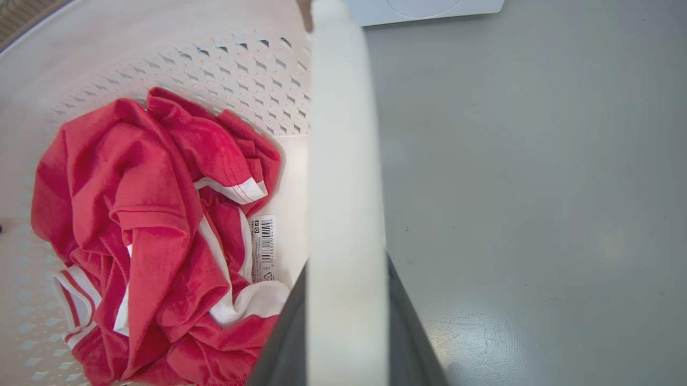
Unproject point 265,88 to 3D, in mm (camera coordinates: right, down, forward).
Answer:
(-47, -64, 157)

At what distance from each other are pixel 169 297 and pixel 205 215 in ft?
0.176

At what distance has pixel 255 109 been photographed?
0.181 m

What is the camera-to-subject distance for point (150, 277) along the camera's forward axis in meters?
0.150

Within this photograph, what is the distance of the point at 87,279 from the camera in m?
0.182

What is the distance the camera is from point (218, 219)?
0.188 metres

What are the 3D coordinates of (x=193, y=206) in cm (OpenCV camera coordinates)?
(-9.5, 0.8, 16.5)

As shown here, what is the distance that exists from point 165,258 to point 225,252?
1.51 inches

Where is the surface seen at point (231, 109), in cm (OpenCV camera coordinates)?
(-8.0, -6.0, 18.4)

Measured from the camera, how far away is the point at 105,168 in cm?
15.1

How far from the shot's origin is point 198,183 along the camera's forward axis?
183 millimetres

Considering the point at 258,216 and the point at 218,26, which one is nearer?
the point at 218,26

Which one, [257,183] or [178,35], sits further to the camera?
[257,183]

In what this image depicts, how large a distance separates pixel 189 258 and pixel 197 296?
0.077 ft

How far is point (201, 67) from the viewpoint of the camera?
0.473 ft

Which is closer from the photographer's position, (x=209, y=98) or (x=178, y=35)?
(x=178, y=35)

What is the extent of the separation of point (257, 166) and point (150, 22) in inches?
3.89

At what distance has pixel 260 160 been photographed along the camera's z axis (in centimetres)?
19.6

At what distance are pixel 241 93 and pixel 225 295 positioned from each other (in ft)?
0.422

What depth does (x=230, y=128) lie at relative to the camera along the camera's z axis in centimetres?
18.8

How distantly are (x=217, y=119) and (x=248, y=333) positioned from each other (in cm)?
14.6
